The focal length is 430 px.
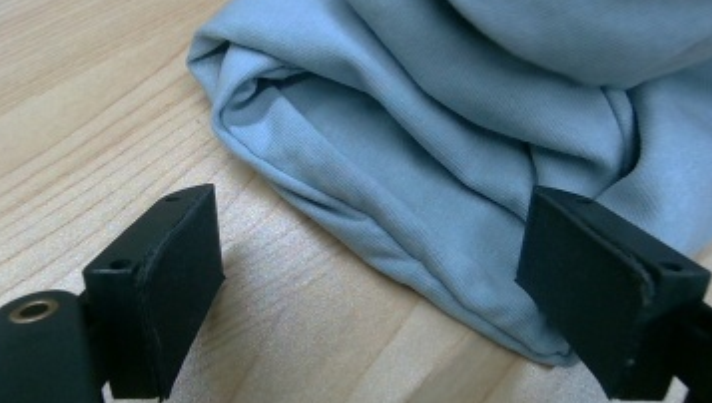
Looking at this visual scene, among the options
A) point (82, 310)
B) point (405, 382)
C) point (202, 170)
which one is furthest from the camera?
point (202, 170)

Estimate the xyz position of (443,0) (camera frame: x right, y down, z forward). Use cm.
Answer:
(1.9, -4.4, 9.8)

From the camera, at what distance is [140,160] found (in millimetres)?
117

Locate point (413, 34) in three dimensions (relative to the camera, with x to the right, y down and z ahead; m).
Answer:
(0.013, -0.038, 0.100)

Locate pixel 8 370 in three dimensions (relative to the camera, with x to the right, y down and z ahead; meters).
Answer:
(-0.042, 0.020, 0.050)

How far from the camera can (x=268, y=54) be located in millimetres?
99

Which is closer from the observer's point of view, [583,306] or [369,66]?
[583,306]

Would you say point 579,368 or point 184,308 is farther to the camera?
point 579,368

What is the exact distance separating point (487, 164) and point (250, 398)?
0.075 m

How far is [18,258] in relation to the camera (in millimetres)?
102

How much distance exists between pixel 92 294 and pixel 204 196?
2.8 centimetres

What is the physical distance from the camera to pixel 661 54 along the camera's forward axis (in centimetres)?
8.8

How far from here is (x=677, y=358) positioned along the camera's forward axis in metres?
0.062

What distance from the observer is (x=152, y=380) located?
0.213 feet

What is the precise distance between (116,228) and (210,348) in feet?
0.132

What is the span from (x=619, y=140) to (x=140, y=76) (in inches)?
5.08

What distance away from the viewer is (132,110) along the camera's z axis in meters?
0.125

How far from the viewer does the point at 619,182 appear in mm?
87

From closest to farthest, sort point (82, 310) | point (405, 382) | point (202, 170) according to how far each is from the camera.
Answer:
point (82, 310) < point (405, 382) < point (202, 170)

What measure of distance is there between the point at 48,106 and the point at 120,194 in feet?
0.134

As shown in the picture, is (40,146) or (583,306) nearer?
(583,306)

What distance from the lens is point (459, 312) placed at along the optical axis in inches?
3.84
